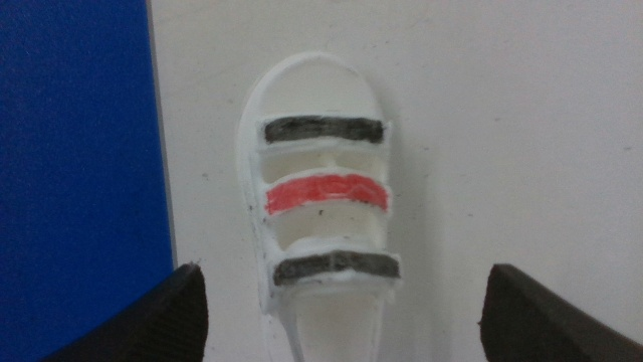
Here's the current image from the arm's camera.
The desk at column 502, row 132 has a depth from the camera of 19.1 cm.
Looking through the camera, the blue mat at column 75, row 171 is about 16.6 cm away.
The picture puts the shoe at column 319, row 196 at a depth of 14.8 cm.
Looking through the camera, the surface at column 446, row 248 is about 19.2 cm away.
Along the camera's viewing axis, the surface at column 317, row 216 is 15.7 cm out.
